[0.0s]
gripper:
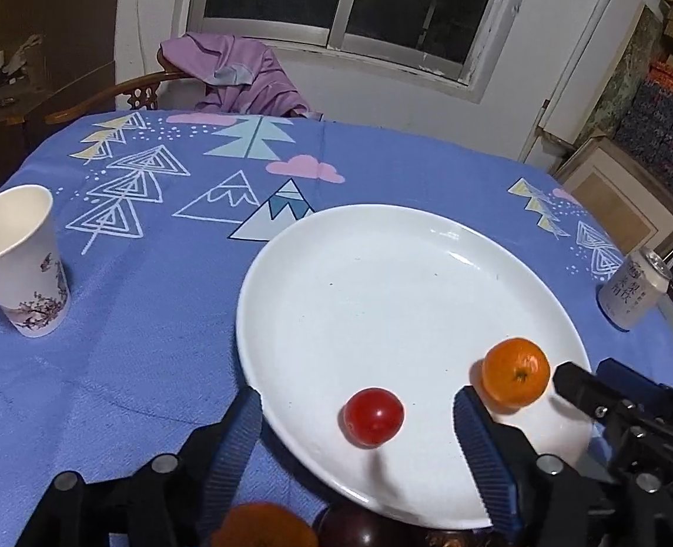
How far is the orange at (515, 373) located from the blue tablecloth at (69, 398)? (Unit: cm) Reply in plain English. From the orange at (515, 373) to the blue tablecloth at (69, 398) it is 28.0 cm.
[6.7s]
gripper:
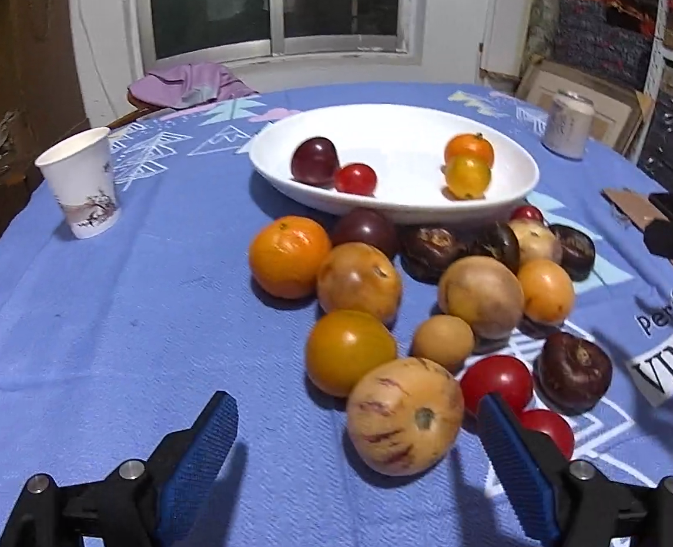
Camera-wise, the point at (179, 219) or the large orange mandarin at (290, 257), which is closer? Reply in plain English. Between the point at (179, 219) and the large orange mandarin at (290, 257), the one that comes first in depth is the large orange mandarin at (290, 257).
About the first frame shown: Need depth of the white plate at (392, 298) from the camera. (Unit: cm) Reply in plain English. The estimated depth of the white plate at (392, 298) from the camera is 27.2 cm.
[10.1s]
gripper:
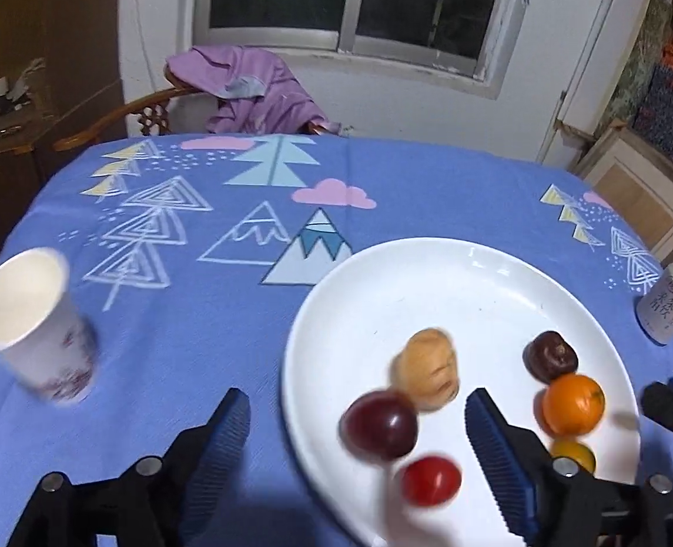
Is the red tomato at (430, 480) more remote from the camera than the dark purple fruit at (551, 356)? no
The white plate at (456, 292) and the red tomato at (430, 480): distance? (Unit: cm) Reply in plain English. The white plate at (456, 292) and the red tomato at (430, 480) are 16.7 cm apart.
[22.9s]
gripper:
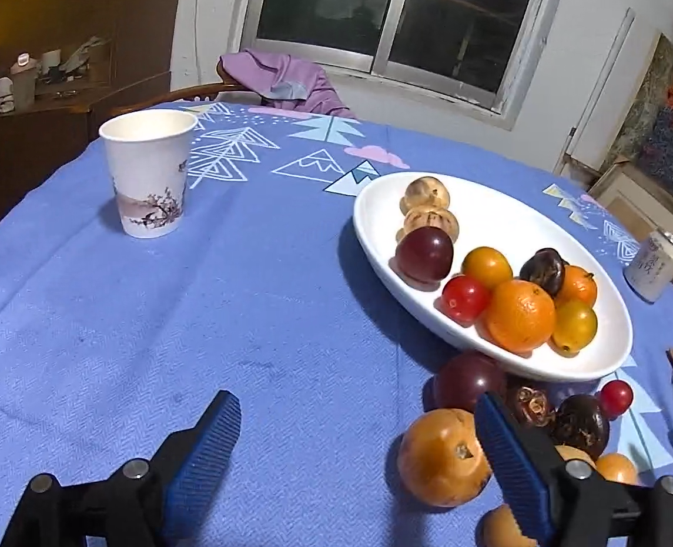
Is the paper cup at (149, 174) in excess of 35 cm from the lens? no
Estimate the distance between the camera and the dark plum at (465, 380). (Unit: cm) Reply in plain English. From the viewpoint of this photo, the dark plum at (465, 380) is 16.4 cm away.
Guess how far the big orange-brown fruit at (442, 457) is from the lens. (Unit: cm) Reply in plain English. The distance between the lens and the big orange-brown fruit at (442, 457) is 12.8 cm.
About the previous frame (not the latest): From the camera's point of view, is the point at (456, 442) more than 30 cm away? no
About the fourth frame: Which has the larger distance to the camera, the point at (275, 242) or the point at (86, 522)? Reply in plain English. Measured from the camera, the farther of the point at (275, 242) and the point at (86, 522) is the point at (275, 242).
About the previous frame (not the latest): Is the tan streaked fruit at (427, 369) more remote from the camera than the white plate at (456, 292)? no
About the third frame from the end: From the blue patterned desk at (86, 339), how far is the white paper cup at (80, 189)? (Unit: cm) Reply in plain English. The distance separating the blue patterned desk at (86, 339) and the white paper cup at (80, 189) is roughly 14.1 cm.
